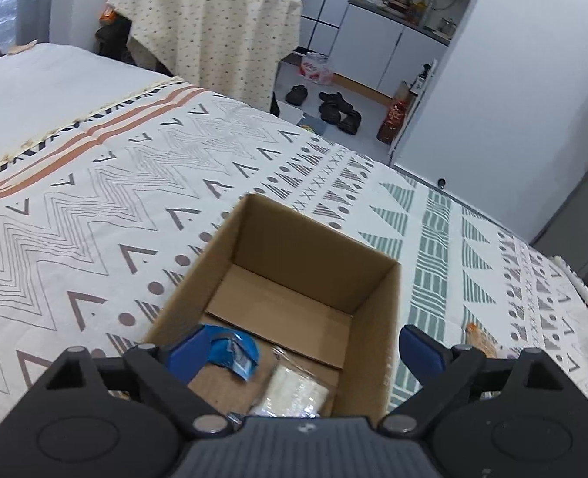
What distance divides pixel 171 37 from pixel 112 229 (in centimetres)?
65.8

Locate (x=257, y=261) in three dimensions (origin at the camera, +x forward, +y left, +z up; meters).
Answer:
(0.330, 0.038, -0.023)

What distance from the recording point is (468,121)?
1.298 meters

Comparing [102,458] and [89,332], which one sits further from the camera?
[89,332]

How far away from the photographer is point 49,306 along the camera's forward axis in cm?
24.6

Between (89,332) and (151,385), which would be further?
(89,332)

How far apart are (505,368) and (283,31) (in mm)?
1008

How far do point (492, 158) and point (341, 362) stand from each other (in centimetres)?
149.4

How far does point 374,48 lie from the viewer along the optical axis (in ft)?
7.447

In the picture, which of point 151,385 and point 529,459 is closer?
point 529,459

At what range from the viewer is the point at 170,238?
1.161 feet

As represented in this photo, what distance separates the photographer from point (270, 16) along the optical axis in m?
0.740

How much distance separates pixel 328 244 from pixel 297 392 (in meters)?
0.131

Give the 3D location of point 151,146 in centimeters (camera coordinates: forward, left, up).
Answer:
(48.3, 23.6, 15.4)

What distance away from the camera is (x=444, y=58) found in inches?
49.13

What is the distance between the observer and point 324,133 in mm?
1757

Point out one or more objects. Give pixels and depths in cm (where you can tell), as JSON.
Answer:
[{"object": "blue packet", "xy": [233, 353], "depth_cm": 24.9}, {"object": "clear-wrapped pale snack", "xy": [294, 392]}, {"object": "cardboard box", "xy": [379, 331], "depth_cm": 24.7}]

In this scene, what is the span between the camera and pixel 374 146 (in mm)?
1825
